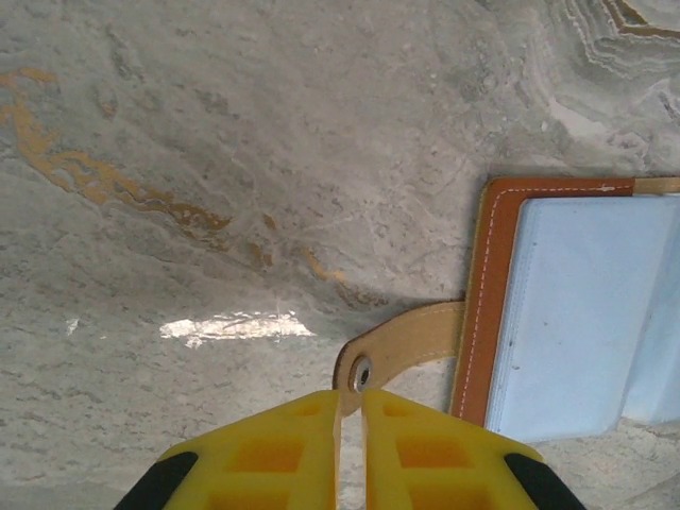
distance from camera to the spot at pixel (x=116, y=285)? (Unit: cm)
10.9 cm
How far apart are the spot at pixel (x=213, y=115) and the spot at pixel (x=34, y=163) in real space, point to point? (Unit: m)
0.042 m
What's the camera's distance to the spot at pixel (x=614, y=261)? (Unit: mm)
140 mm
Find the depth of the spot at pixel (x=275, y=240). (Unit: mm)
117 mm
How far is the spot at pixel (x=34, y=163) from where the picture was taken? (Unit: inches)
3.7 in
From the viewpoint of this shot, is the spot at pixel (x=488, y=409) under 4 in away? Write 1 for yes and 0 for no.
0
